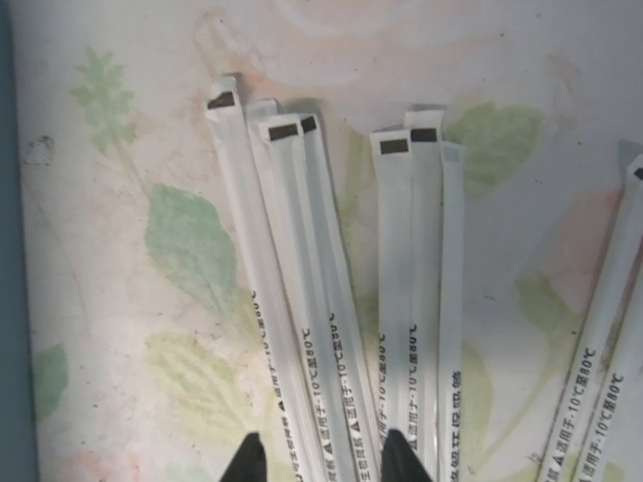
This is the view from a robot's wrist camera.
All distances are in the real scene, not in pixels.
Question: How far is point (318, 367) away from point (444, 128)?
Answer: 100 millimeters

Question: So how far away from us is point (163, 2) in this picture?
Answer: 134 millimeters

Question: I need to know if point (318, 367) is closer than 200 millimeters to the camera.
Answer: yes

Question: does point (465, 467) sit further than 70 millimeters away from the lens
Answer: yes

Question: Give me the depth of point (47, 416).
Answer: 145 millimeters

Question: What's the camera's distance to point (526, 457)?
Answer: 154 millimeters

